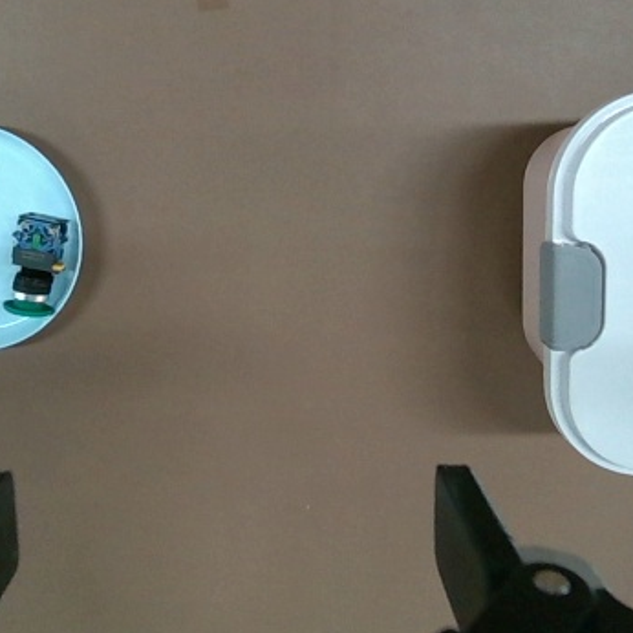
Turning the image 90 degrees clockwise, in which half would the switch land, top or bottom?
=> top
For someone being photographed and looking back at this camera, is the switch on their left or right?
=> right
